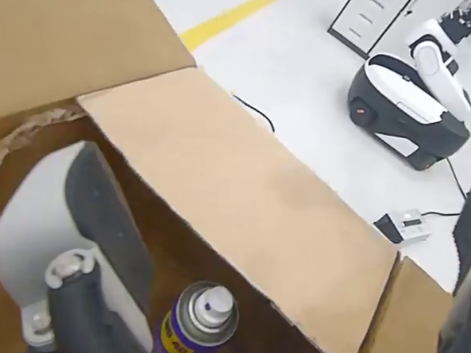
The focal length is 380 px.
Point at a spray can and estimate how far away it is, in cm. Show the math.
Location: (198, 324)
Endpoints: (171, 308), (223, 343)
Span in the image = √((223 − 171)² + (343 − 308)²) = 63 px
True span ≈ 4.0 cm
Depth = focal length × true span / span in the image = 380 × 4.0 / 63 = 24.1 cm
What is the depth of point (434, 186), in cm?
219.2
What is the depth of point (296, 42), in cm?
252.7
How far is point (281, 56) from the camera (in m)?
2.273
